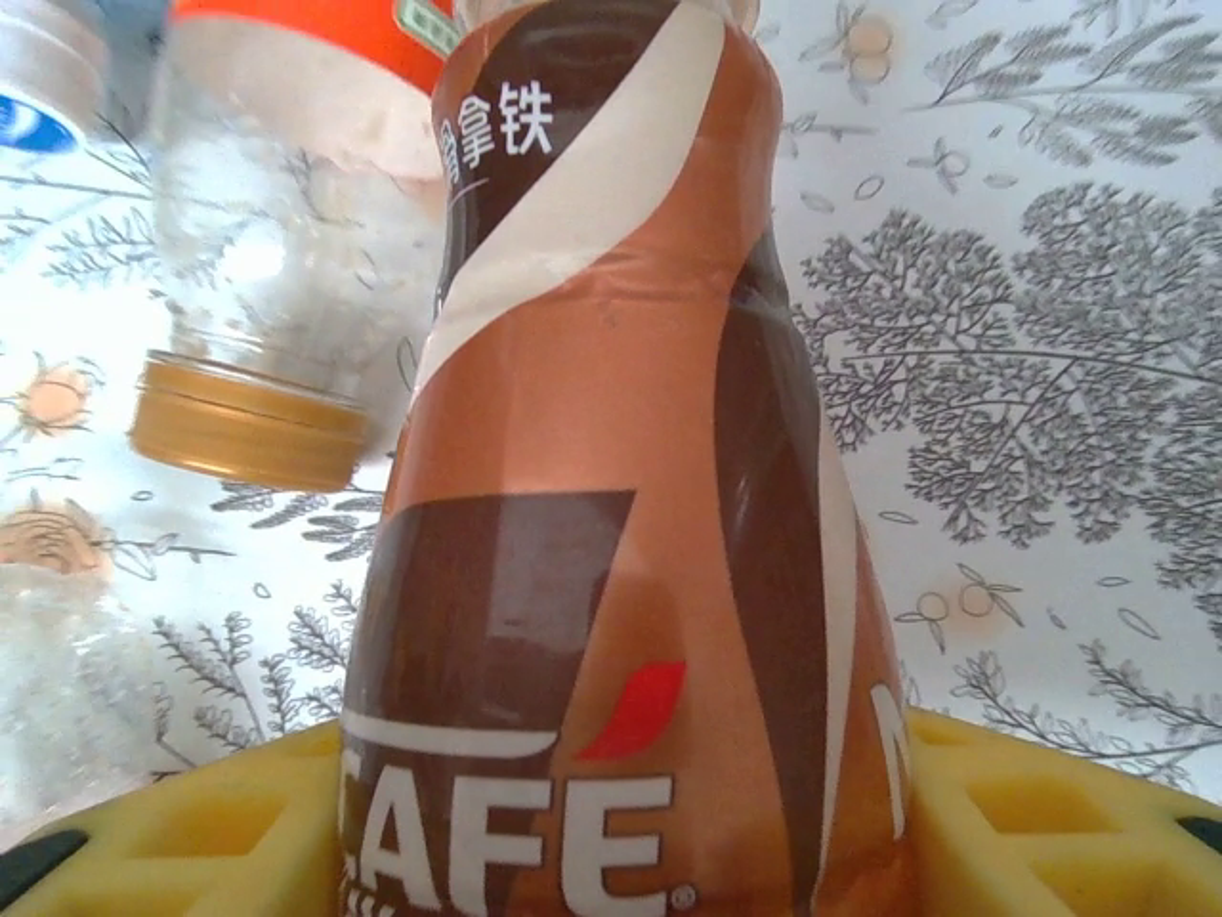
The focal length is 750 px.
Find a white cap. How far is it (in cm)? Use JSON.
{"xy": [52, 52], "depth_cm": 14.3}
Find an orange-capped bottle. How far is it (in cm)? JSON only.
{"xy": [621, 702], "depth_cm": 5.8}
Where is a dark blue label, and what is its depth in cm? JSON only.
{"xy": [52, 134], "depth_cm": 15.4}
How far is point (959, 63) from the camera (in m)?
0.17
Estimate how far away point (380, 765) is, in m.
0.06
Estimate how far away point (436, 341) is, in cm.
7.4
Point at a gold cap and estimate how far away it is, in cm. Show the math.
Location: (210, 419)
Opposite edges: (235, 479), (260, 379)
Span in pixels = √((260 - 235)² + (479 - 379)²) = 103 px
Actual span ≈ 1.8 cm
Distance = focal length × actual span / span in pixels = 750 × 1.8 / 103 = 13.1 cm
